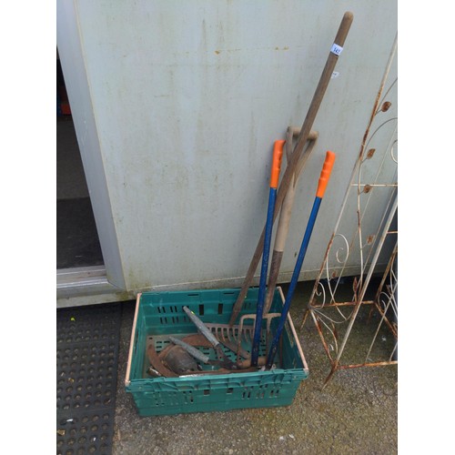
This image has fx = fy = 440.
what length is the green plastic crate at x=208, y=386
Answer in a sentence.
The longest measurement of the green plastic crate at x=208, y=386 is around 0.61 m.
Along its longest axis, how long is the orange rubber grip at x=277, y=163? Answer in a sentence.
The estimate for the length of the orange rubber grip at x=277, y=163 is 0.16 m.
In this picture, how far from the camera is the orange rubber grip at x=277, y=163? Answer in a sentence.
Looking through the camera, the orange rubber grip at x=277, y=163 is about 1.48 m away.
